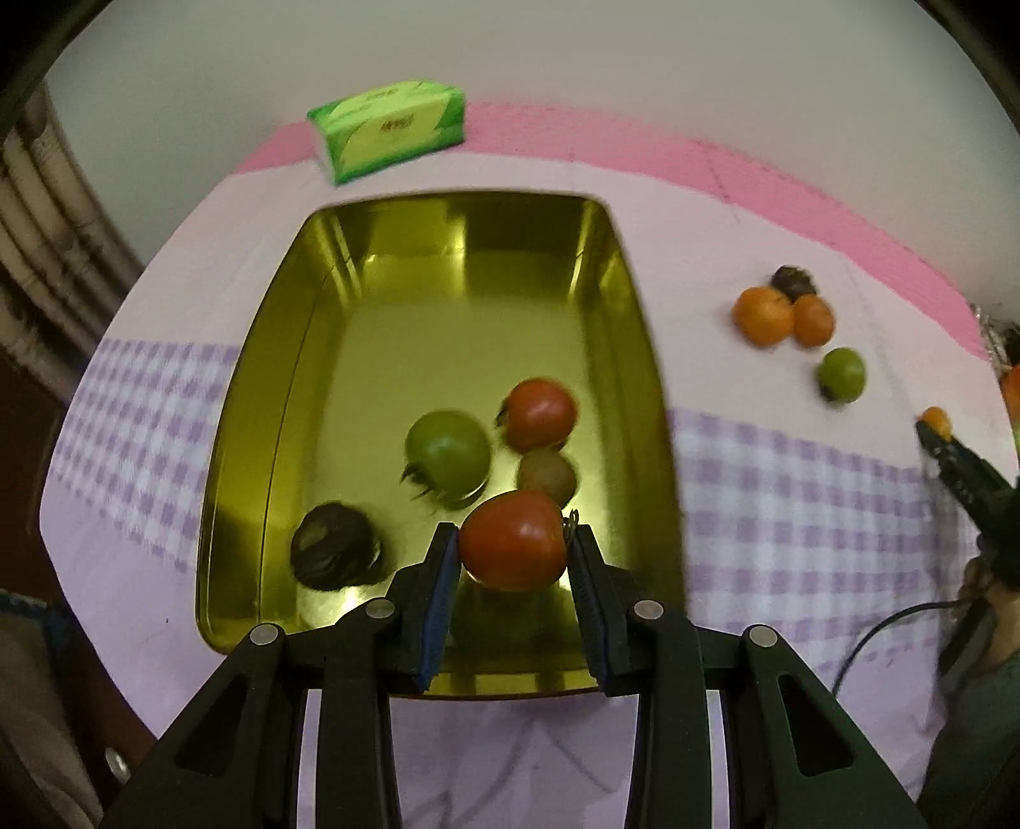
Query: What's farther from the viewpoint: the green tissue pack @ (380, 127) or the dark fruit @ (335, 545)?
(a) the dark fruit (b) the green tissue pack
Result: b
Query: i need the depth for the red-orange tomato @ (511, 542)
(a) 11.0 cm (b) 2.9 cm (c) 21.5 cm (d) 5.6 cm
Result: a
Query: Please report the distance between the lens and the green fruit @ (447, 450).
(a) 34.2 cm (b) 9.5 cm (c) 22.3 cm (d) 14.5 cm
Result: d
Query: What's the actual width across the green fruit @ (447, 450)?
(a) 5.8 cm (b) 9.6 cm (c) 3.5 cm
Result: c
